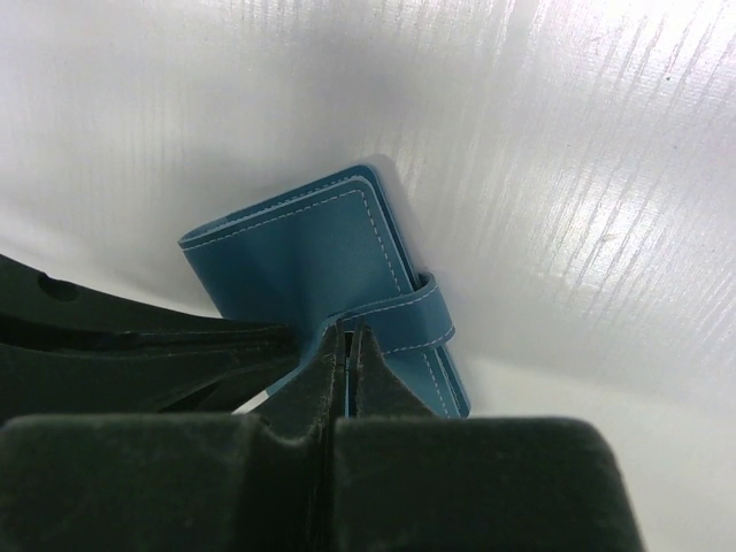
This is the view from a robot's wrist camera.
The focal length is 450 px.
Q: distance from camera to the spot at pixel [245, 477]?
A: 3.7 cm.
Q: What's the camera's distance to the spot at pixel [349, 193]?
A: 13.7 cm.
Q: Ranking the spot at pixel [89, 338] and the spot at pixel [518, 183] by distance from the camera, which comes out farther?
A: The spot at pixel [518, 183].
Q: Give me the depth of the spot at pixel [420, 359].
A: 15.5 cm.
